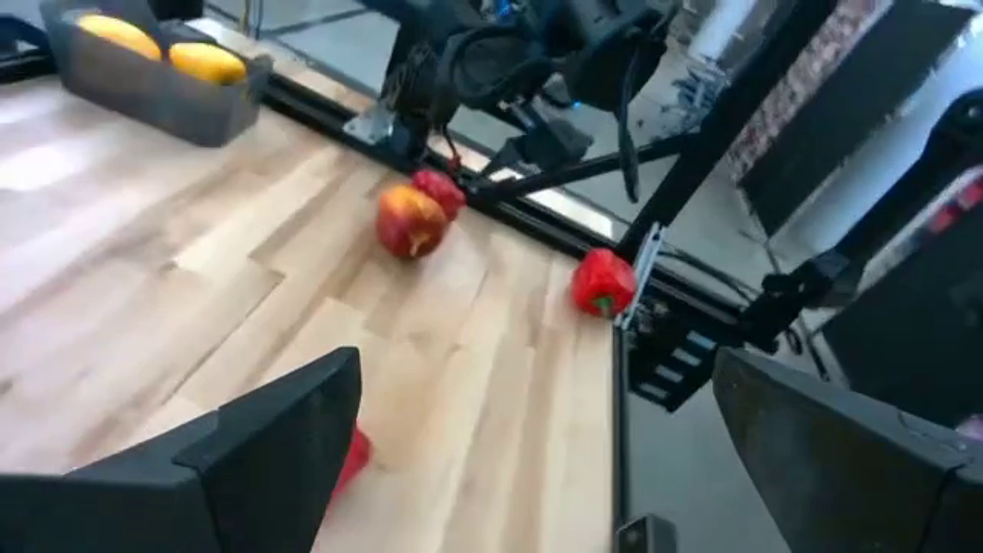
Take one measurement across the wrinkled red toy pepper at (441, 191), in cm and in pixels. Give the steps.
Physical size ≈ 6.9 cm
Endpoints: (419, 170), (459, 208)
Size in the image = √((459 − 419)² + (208 − 170)²) = 55 px
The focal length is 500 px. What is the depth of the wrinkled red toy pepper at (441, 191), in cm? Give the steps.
Depth = focal length × physical size / size in the image = 500 × 6.9 / 55 = 62.7 cm
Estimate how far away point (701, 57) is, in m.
5.34
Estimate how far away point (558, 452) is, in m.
0.47
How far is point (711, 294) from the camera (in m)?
0.79
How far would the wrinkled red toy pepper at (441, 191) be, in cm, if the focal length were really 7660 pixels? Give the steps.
Depth = focal length × physical size / size in the image = 7660 × 6.9 / 55 = 961.0 cm
